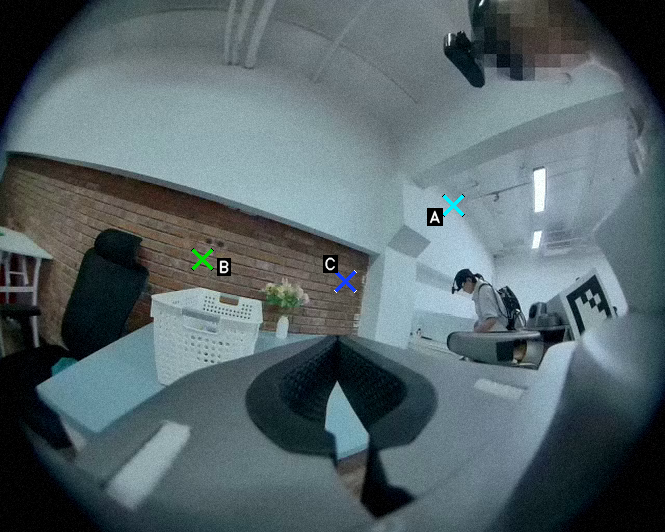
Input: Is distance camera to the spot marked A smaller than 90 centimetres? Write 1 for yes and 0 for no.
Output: 0
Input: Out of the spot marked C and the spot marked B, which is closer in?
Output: The spot marked B
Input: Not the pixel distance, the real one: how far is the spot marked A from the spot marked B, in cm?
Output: 324.9 centimetres
